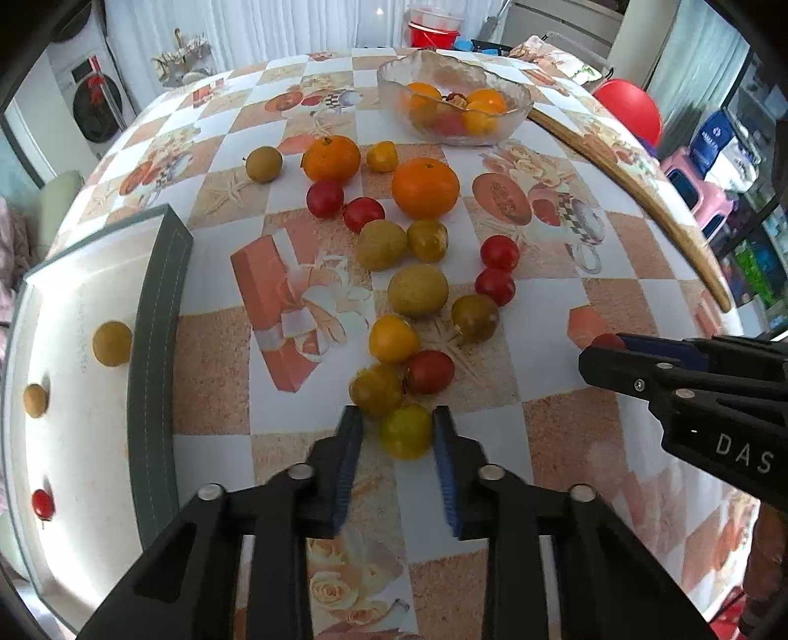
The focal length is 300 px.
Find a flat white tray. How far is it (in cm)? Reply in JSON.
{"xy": [157, 320], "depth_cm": 11.9}
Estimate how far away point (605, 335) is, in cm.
12.9
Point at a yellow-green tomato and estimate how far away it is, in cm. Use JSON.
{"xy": [406, 431], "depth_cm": 11.3}
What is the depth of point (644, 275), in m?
0.172
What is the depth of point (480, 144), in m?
0.200
